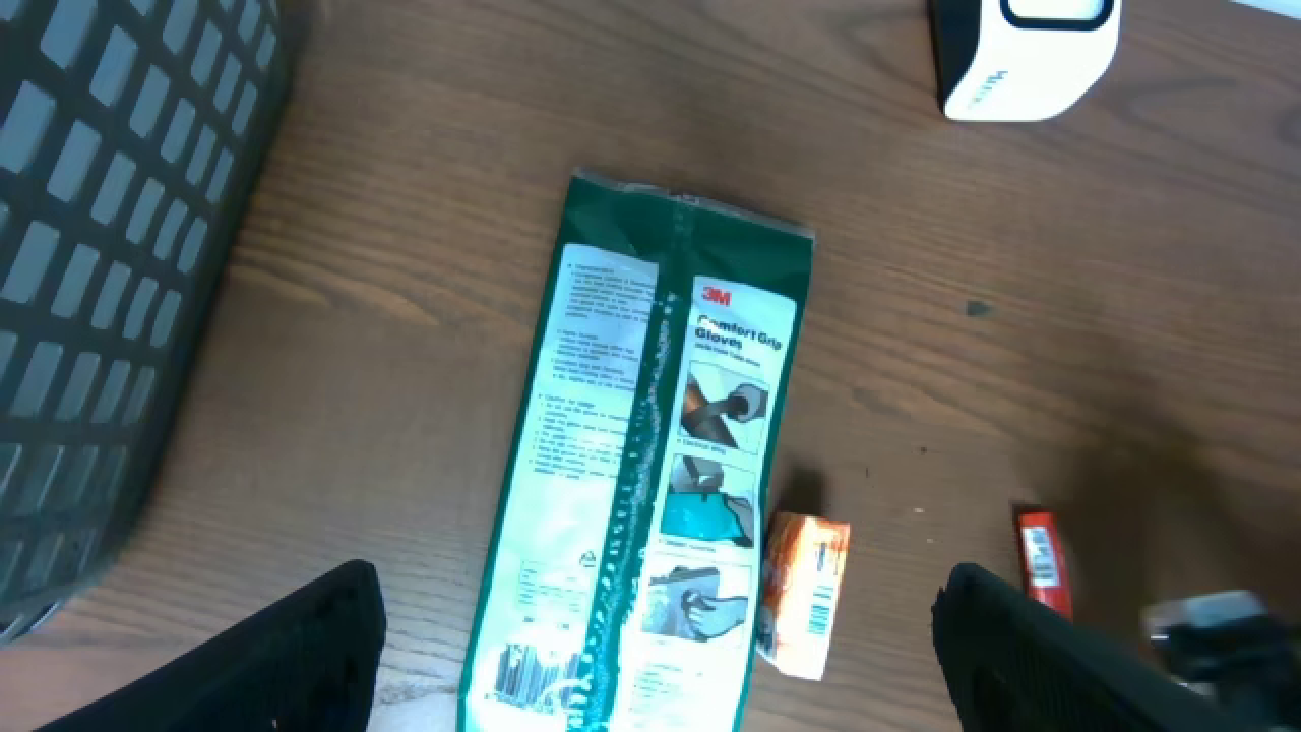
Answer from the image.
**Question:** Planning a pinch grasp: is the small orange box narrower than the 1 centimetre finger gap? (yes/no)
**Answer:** no

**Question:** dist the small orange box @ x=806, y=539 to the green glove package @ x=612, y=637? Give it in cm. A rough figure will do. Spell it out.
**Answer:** ten centimetres

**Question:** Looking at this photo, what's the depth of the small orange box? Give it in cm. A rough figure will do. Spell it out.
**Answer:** thirty-two centimetres

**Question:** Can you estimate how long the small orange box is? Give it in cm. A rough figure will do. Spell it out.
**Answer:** seven centimetres

